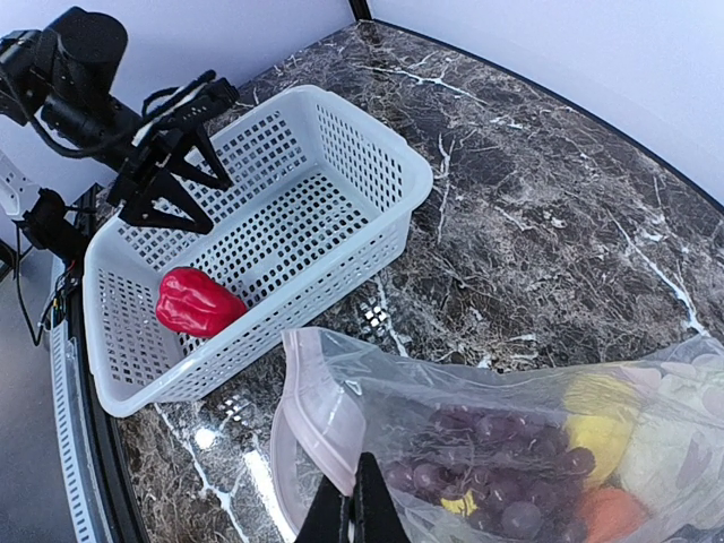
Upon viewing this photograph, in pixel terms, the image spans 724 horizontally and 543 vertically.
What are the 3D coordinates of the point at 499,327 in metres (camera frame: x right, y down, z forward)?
(0.129, 0.048, 0.319)

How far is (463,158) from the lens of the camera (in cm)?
43.1

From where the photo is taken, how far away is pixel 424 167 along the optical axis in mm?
296

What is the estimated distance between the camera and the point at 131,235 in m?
0.427

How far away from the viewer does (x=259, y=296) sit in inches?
16.02

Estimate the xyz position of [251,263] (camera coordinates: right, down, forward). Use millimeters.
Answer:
(-114, -11, 435)

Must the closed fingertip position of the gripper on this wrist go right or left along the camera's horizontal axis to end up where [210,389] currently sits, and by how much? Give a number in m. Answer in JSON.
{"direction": "left", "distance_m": 0.139}

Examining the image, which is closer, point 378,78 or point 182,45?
point 378,78

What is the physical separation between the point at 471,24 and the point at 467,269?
0.446 m

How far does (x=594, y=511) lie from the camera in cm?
19.4

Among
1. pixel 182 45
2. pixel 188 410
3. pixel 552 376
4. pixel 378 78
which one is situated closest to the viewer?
pixel 552 376

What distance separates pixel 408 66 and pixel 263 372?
518mm

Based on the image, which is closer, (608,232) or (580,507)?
(580,507)

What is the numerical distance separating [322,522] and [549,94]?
1.847ft

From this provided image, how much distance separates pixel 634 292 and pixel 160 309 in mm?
456

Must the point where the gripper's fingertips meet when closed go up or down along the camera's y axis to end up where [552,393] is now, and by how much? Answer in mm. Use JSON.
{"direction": "down", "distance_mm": 37}

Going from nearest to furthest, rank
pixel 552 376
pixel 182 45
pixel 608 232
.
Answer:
pixel 552 376, pixel 608 232, pixel 182 45

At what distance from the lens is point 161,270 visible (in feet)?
1.525

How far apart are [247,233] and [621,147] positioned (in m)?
0.475

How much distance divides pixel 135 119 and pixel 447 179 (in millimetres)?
330

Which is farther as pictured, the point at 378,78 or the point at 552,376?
the point at 378,78

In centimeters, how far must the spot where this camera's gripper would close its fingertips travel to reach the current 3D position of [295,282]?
19.3

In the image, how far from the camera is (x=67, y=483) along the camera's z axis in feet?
1.159

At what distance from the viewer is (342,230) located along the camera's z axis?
0.419 metres

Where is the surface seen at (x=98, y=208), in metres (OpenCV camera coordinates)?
(-0.509, -0.128, 0.661)

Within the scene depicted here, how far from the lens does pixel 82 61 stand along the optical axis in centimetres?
20.3

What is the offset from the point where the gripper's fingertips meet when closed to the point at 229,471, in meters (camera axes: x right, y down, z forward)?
(-0.115, 0.135, 0.226)
